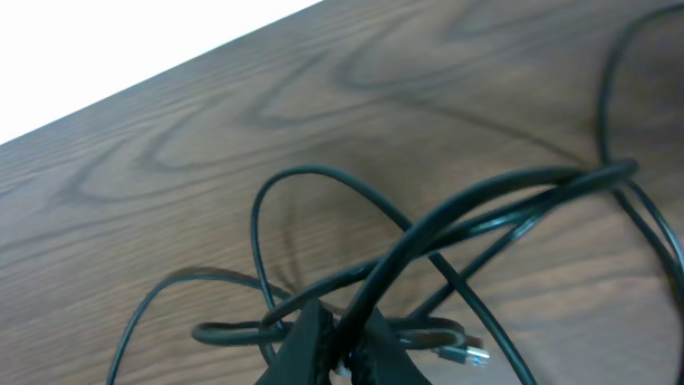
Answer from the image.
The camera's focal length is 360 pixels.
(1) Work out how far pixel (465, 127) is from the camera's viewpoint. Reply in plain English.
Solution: 293 millimeters from the camera.
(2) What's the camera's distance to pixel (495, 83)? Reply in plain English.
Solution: The depth is 301 millimeters.
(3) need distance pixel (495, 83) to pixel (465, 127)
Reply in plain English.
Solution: roughly 49 millimeters
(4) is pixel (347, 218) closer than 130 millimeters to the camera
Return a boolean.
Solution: False
